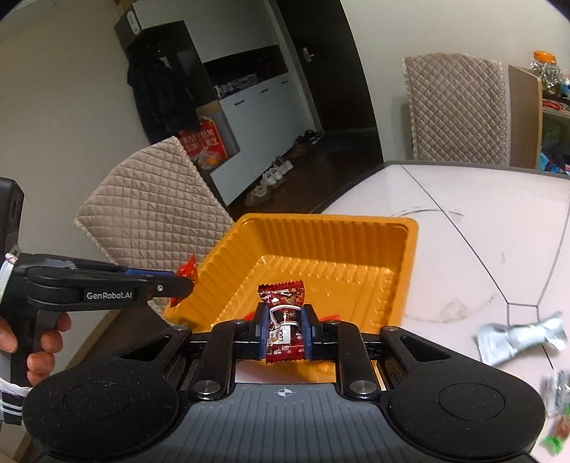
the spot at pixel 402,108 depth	112.2 cm
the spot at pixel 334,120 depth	289.8 cm
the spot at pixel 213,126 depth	200.3 cm
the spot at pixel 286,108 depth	260.7 cm
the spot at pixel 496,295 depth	24.2 cm
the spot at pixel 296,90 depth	269.8 cm
